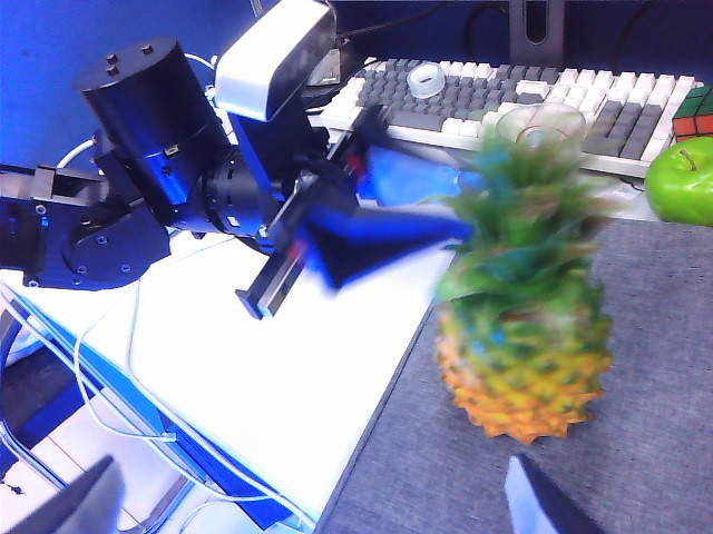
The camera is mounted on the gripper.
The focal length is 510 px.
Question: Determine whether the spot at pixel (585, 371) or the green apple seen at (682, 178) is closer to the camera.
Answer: the spot at pixel (585, 371)

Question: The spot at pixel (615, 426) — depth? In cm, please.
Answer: 33.4cm

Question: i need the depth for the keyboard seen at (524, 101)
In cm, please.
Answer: 59.4cm

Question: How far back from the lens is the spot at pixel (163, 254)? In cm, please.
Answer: 32.6cm

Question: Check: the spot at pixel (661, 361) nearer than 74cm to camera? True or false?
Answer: true

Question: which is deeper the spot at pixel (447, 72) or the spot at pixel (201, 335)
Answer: the spot at pixel (447, 72)

